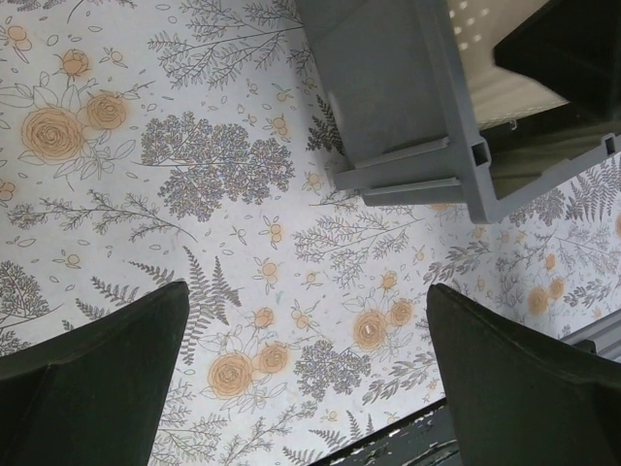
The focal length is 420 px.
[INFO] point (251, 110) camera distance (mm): 369
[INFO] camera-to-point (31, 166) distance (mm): 300
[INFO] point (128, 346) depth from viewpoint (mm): 102
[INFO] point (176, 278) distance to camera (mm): 344
